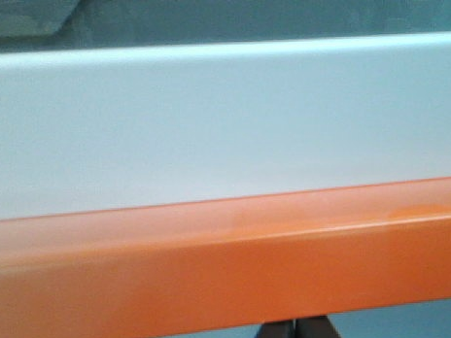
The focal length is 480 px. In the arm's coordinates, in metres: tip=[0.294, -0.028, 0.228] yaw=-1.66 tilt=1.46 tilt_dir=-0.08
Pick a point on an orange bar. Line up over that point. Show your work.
Orange bar: pixel (286, 282)
Where the gripper would land: (295, 331)
Error right in the image ~ -0.001 m
Error up in the image ~ -0.007 m (measured parallel to the ground, though from here the point appears above the landing spot)
Image right, in the arm's axes = (cos(yaw), sin(yaw)) = (cos(-1.66), sin(-1.66)) = (-0.089, -0.996)
Image up, in the arm's axes = (-sin(yaw), cos(yaw)) = (0.996, -0.089)
Move = error right * image right + error up * image up = -0.001 * (-0.089, -0.996) + (-0.007) * (0.996, -0.089) = (-0.007, 0.002) m
New position = tip + move = (0.294, -0.028) + (-0.007, 0.002) = (0.287, -0.026) m
Length of the move = sqrt((-0.007)**2 + 0.002**2) = 0.007 m
Lined up already (within 0.02 m)? 0.007 < 0.02, so yes
